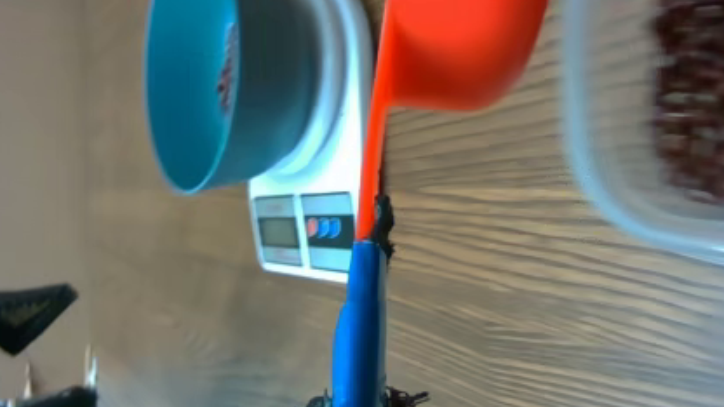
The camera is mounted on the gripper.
1. Now determine: point column 397, row 216 or point column 98, row 381, which is farther from the camera? Use a full sentence.
Comparing point column 98, row 381 and point column 397, row 216, the more distant object is point column 98, row 381.
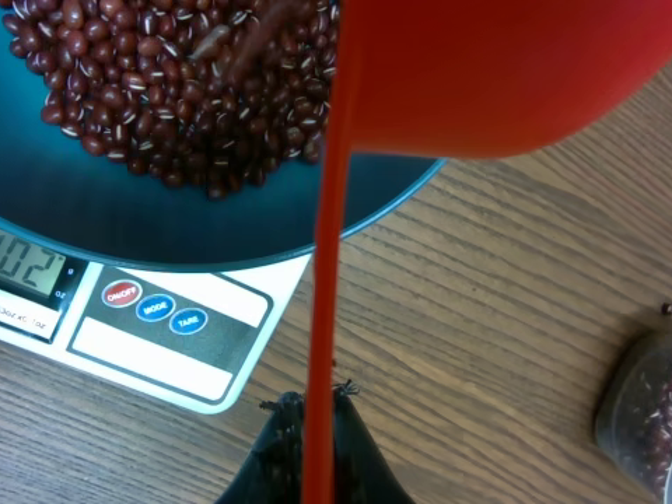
2. Now determine: point column 308, row 305 or point column 238, row 132, which is farther from the camera? Use a full sentence.
Comparing point column 238, row 132 and point column 308, row 305, the more distant object is point column 308, row 305.
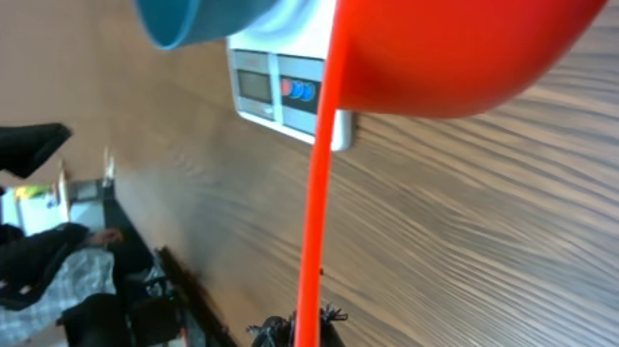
3. Now determine: point column 96, row 113 or point column 191, row 298, which is farther from the camera? Use a full sentence.
Comparing point column 191, row 298 and point column 96, row 113, the more distant object is point column 96, row 113.
